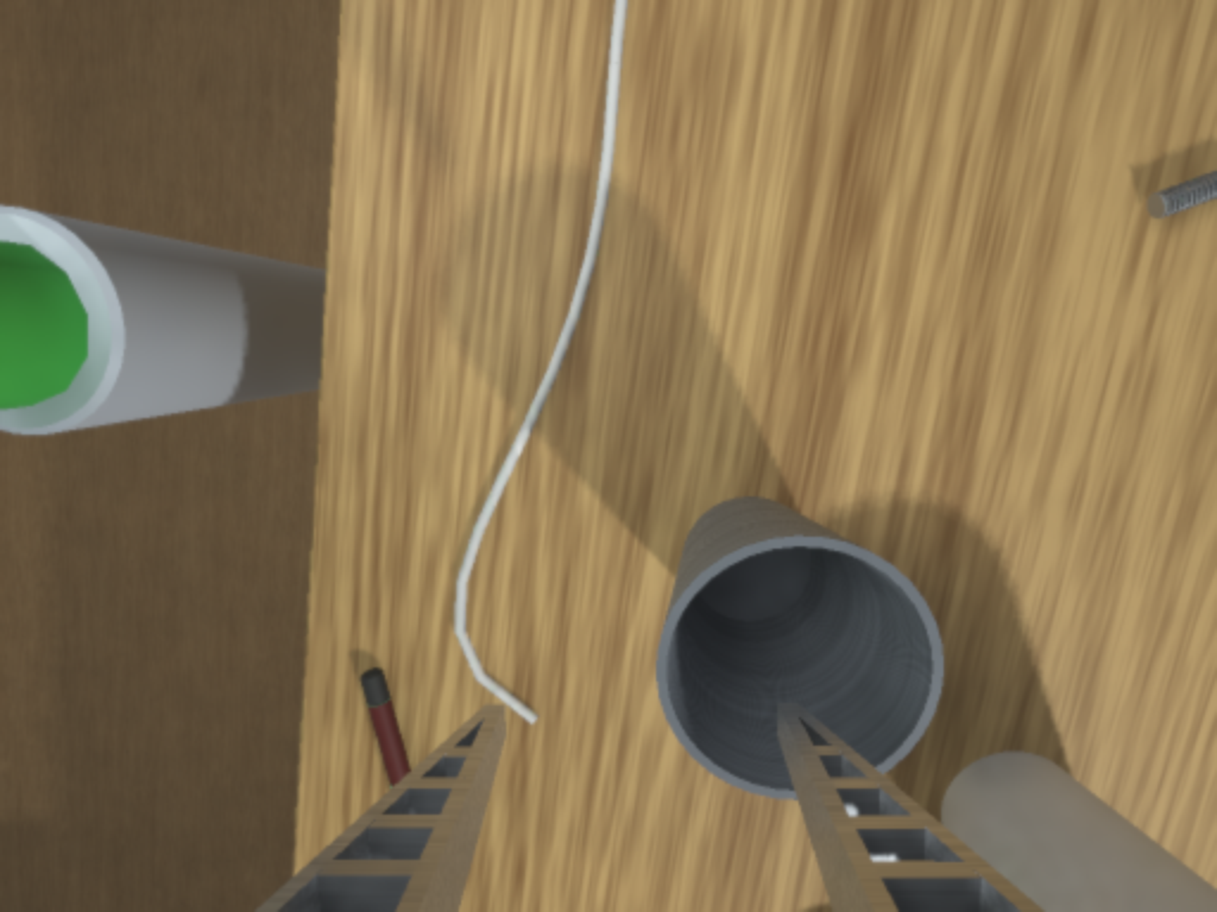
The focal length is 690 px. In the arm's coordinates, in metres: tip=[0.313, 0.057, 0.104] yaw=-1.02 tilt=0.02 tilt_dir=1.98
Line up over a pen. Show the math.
Pen: at (386, 725)
Spot straight below the gripper: (644, 550)
Offset right in the picture ≈ -0.115 m
Offset up in the picture ≈ -0.077 m
Picture right, in the arm's axes = (cos(yaw), sin(yaw)) = (cos(-1.02), sin(-1.02)) = (0.523, -0.852)
Picture up, in the arm's axes = (-sin(yaw), cos(yaw)) = (0.852, 0.523)
Move = offset right × picture right + offset up × picture up = -0.115 × (0.523, -0.852) + (-0.077) × (0.852, 0.523) = (-0.126, 0.058) m
New position = tip + move = (0.313, 0.057) + (-0.126, 0.058) = (0.187, 0.115) m
Length of the move = √((-0.126)² + 0.058²) = 0.139 m
Lined up before the move (within 0.02 m)? 0.139 ≥ 0.02, so no
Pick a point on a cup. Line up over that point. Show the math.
Cup: at (792, 644)
Spot straight below the gripper: (644, 550)
Offset right in the picture ≈ 0.058 m
Offset up in the picture ≈ -0.030 m
Picture right, in the arm's axes = (cos(yaw), sin(yaw)) = (cos(-1.02), sin(-1.02)) = (0.523, -0.852)
Picture up, in the arm's axes = (-sin(yaw), cos(yaw)) = (0.852, 0.523)
Move = offset right × picture right + offset up × picture up = 0.058 × (0.523, -0.852) + (-0.030) × (0.852, 0.523) = (0.005, -0.065) m
New position = tip + move = (0.313, 0.057) + (0.005, -0.065) = (0.318, -0.008) m
Length of the move = √(0.005² + (-0.065)²) = 0.065 m
Lined up before the move (within 0.02 m)? 0.065 ≥ 0.02, so no
